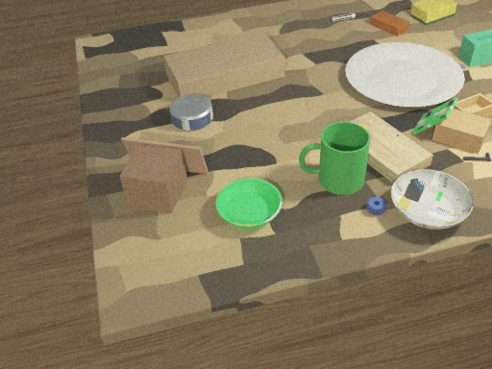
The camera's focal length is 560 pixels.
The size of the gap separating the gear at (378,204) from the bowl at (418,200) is 12mm.
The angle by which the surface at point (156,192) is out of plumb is 0 degrees.
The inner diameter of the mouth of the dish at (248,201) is 104mm.
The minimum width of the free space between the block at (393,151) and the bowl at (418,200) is 12mm.
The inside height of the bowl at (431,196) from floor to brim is 30mm.
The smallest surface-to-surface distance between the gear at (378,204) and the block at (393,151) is 55mm.
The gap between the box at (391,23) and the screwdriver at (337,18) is 31mm.
